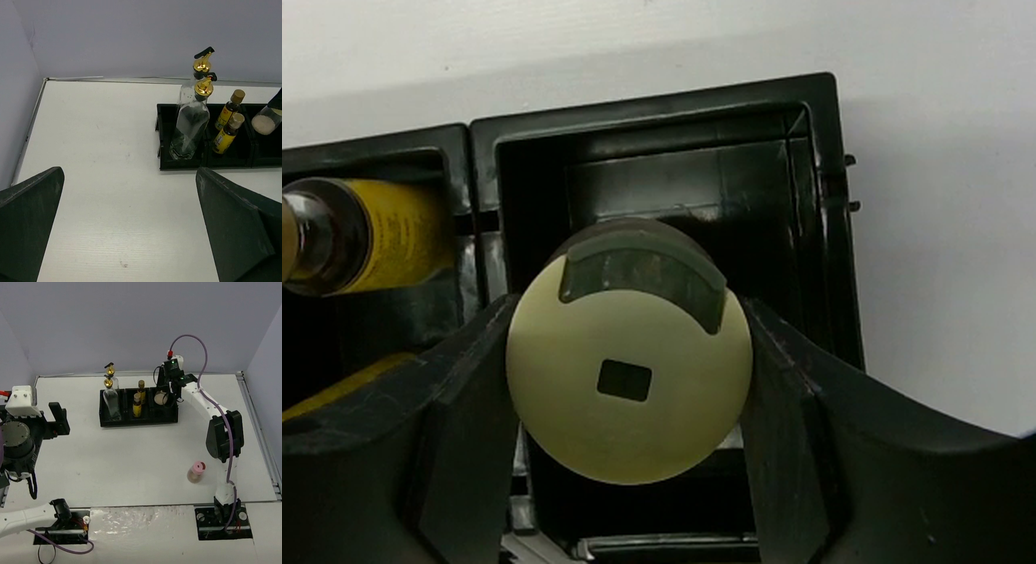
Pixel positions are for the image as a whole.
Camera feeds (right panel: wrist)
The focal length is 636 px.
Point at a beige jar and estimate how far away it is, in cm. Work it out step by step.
Location: (627, 372)
Endpoints: (542, 445), (717, 269)
Apparent span = sqrt((717 - 542)**2 + (445 - 269)**2) = 248 px
True span ~ 4.7 cm
Depth = focal length * true span / apparent span = 636 * 4.7 / 248 = 12.1 cm
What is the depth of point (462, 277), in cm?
21.4
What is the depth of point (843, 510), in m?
0.070
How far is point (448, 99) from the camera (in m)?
0.299
